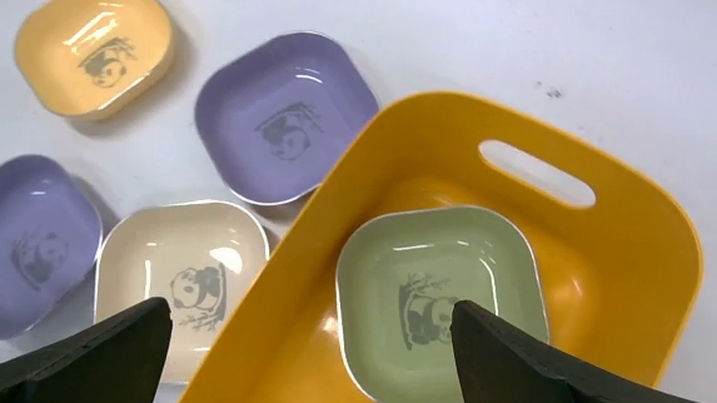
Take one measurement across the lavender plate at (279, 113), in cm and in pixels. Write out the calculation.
Actual size ≈ 14.5 cm
Opposite edges: (214, 163), (355, 71)
Size in the image = √((355 − 214)² + (163 − 71)²) = 168 px
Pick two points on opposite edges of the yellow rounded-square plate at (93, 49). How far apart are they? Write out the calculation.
Actual size ≈ 14.4 cm
Opposite edges: (34, 92), (157, 0)
Size in the image = √((157 − 34)² + (92 − 0)²) = 154 px
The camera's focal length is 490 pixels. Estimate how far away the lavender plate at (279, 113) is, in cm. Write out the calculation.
Distance = focal length × actual size / size in the image = 490 × 14.5 / 168 = 42.3 cm
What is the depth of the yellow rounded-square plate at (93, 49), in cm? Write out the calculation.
Distance = focal length × actual size / size in the image = 490 × 14.4 / 154 = 45.8 cm
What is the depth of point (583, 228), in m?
0.335
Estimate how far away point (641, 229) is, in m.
0.288
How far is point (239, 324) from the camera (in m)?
0.299
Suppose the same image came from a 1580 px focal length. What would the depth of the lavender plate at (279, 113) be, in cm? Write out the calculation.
Distance = focal length × actual size / size in the image = 1580 × 14.5 / 168 = 136.4 cm
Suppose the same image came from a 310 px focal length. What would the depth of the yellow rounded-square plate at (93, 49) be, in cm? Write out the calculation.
Distance = focal length × actual size / size in the image = 310 × 14.4 / 154 = 29.0 cm
